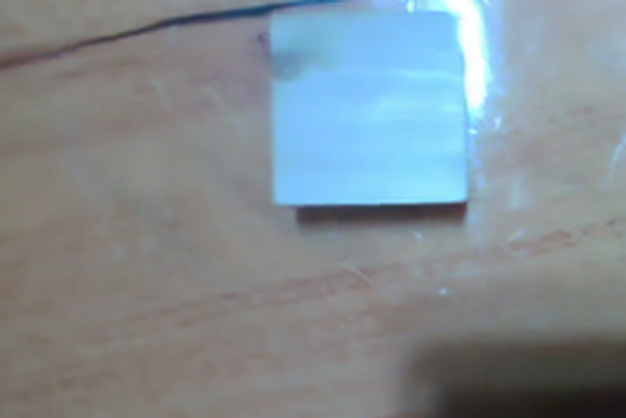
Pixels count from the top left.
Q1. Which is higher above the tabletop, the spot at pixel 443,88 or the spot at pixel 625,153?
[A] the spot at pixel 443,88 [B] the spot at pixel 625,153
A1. [A]

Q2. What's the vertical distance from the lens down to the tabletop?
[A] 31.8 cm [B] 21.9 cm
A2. [A]

